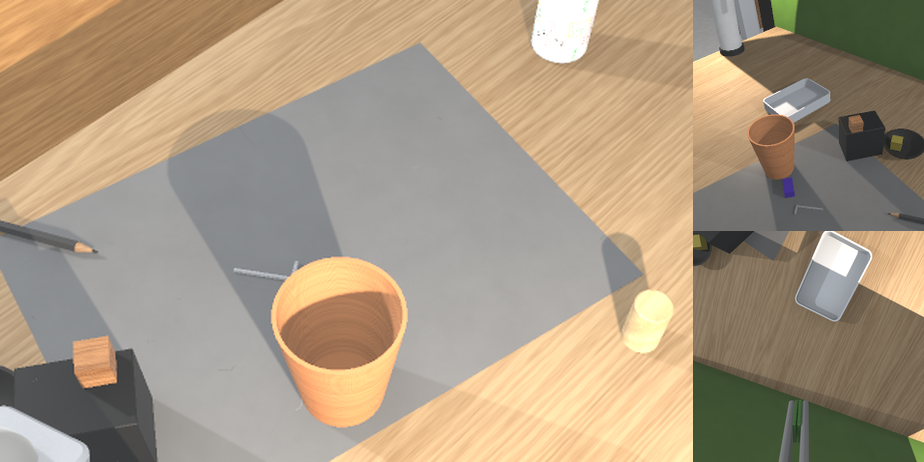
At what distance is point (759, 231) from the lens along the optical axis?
358mm

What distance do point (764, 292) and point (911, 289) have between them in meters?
0.329

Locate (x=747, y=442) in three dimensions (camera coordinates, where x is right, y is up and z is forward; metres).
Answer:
(-0.103, -0.163, 0.294)

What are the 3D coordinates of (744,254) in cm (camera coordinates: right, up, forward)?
(-13.9, 20.1, 37.2)

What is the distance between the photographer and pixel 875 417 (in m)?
0.474

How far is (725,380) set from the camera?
42.4 cm

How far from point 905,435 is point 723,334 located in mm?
560

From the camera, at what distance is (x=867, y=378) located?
443 millimetres

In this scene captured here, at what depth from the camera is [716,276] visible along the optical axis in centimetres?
38.8

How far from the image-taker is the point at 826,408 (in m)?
0.471

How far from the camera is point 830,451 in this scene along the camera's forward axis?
1.120 ft

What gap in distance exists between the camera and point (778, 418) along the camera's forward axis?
1.223 ft

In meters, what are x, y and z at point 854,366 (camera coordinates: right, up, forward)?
(0.116, -0.051, 0.435)

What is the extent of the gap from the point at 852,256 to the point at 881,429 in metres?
0.444

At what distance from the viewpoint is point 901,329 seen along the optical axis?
404 millimetres

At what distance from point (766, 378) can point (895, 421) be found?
37.1 cm
